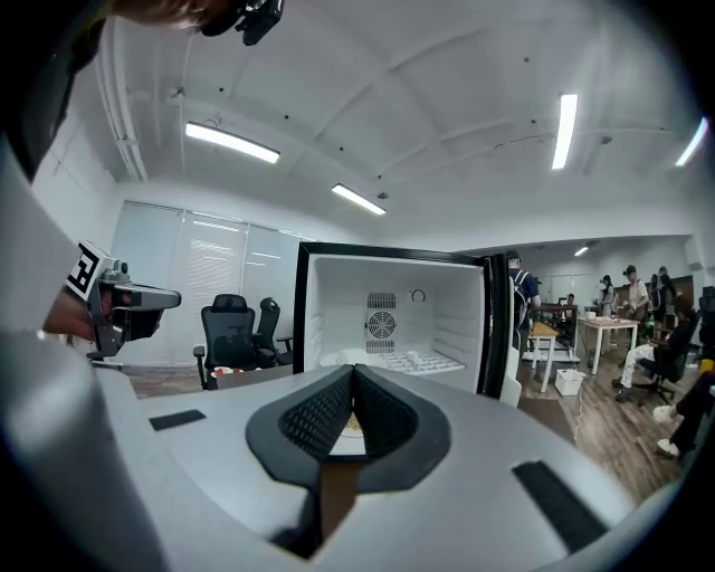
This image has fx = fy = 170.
Q1. How far back from the lens is pixel (477, 196)? Round it. Tell me briefly.
A1. Around 2.7m.

Q2. Checking: how far is pixel (477, 196) from pixel (263, 354)? Round it. Tell me briefly.
A2. Around 4.2m, point to point.

Q3. Quick one: depth of pixel (448, 171)? Round it. Tell me briefly.
A3. Looks like 2.8m.

Q4. farther from camera: pixel (263, 354) than pixel (456, 230)? (yes/no)
A4. no

Q5. Say the depth of pixel (406, 220). Round it. Tell me briefly.
A5. 4.0m or so.

Q6. Estimate, in the real 3D scene, the distance from pixel (325, 227) to pixel (448, 171). Round it. Tell me briefly.
A6. About 2.9m.

Q7. Does pixel (325, 227) lie beyond 2m of the camera? (yes/no)
A7. yes

Q8. Say the depth of pixel (402, 192). Round it. Tell me briefly.
A8. 3.6m.

